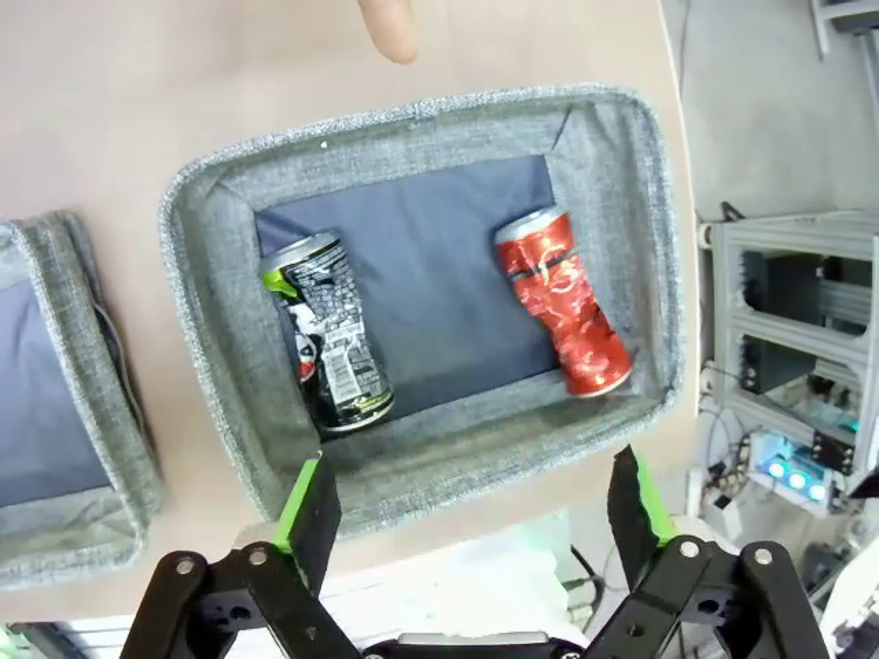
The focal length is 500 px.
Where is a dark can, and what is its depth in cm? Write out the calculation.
Position in the image: (327, 332)
Edges: (296, 241), (359, 429)
Span in pixels = sqrt((359 - 296)^2 + (429 - 241)^2) = 198 px
Actual span: about 11.4 cm
Depth = focal length * actual span / span in pixels = 500 * 11.4 / 198 = 28.8 cm
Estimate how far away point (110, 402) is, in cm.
24.7
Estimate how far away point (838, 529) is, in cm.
225.9
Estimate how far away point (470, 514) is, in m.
0.393
